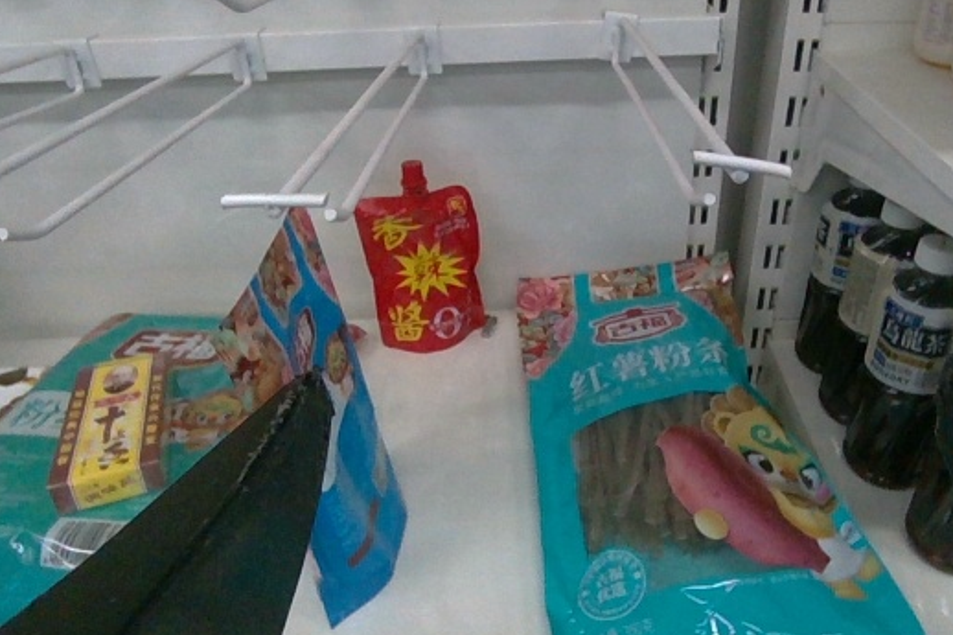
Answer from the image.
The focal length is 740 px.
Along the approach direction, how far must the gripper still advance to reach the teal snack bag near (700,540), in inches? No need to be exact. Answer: 8 in
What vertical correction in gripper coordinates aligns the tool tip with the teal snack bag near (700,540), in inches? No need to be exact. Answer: down 12 in
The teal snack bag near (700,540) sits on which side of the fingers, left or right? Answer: right
